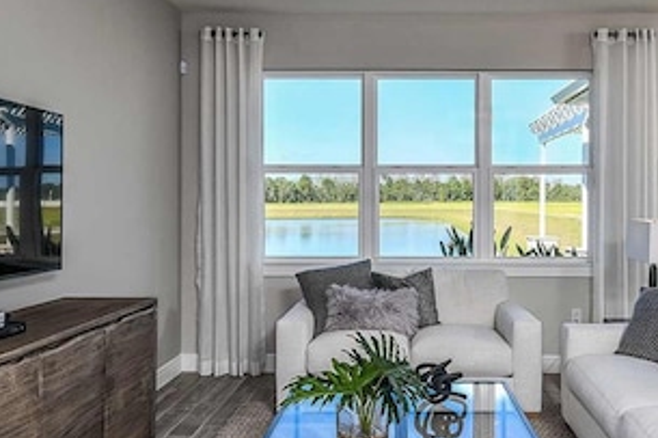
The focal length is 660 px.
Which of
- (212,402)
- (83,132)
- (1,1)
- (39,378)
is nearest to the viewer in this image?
(39,378)

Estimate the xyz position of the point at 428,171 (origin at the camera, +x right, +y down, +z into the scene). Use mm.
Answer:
(778, -367, 4971)

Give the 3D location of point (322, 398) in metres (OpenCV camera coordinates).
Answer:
(-0.01, 0.65, 2.42)

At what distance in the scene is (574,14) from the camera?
470 cm

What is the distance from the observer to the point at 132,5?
4.21 m

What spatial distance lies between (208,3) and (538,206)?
2.86 meters

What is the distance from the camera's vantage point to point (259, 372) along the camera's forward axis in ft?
16.3

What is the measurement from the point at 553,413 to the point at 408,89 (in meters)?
2.54

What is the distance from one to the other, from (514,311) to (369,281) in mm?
989

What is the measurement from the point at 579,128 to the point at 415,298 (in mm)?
1931

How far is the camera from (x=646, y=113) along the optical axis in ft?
15.1

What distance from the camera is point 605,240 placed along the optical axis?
15.2ft

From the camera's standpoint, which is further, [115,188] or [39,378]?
[115,188]

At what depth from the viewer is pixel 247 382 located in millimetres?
4749

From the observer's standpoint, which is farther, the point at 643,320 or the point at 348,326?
the point at 348,326

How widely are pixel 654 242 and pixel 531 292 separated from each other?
117 cm

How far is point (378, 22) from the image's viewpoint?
16.1ft

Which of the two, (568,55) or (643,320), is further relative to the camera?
(568,55)

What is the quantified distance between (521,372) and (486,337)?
0.94ft

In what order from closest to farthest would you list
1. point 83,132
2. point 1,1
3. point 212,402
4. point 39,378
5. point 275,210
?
point 39,378
point 1,1
point 83,132
point 212,402
point 275,210

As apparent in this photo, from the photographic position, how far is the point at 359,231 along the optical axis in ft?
16.6

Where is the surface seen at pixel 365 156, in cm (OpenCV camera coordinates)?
(30, -48, 501)

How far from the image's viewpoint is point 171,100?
4.92 m
